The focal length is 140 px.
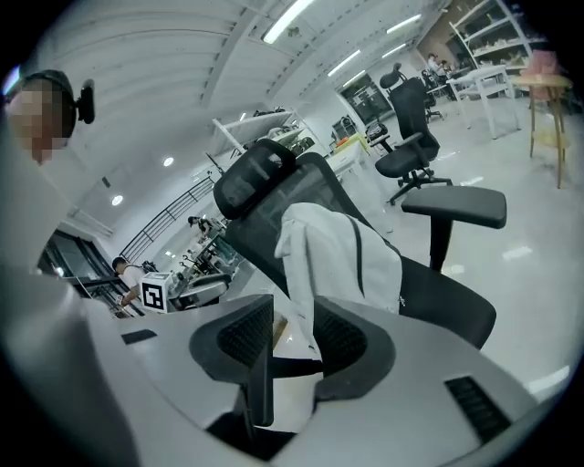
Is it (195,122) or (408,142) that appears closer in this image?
(408,142)

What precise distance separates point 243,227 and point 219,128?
4.977 ft

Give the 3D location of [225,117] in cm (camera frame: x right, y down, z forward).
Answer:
(-139.4, -233.6, 224.8)

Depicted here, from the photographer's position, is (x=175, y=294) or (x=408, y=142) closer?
(x=175, y=294)

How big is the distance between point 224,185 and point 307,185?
337 millimetres

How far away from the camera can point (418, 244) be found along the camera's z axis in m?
0.87

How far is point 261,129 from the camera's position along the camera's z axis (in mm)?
2127

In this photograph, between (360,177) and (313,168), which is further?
(360,177)

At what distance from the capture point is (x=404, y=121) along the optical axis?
922 mm

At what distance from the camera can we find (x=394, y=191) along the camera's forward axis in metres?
1.47

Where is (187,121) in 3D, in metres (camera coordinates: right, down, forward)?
(-1.763, -1.805, 1.628)

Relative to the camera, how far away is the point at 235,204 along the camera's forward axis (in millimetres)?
523

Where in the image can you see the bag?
(347,255)

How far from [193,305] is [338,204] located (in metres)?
0.56

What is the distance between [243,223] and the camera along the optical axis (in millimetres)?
561

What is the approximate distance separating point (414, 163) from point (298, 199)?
1.06 m

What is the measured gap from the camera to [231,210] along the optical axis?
511 mm

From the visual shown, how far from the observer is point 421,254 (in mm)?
814
